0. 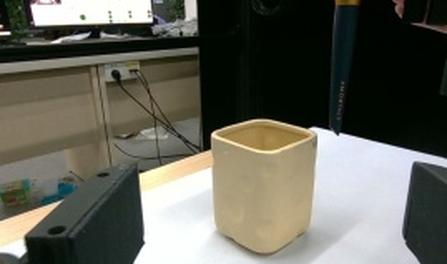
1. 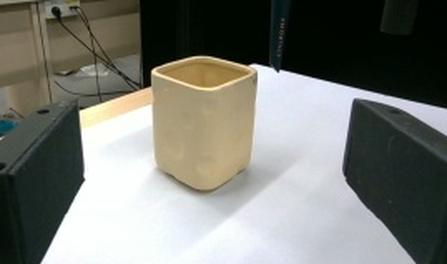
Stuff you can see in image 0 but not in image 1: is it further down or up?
up
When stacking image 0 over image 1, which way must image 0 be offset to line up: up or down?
up
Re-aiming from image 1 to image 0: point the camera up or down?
up
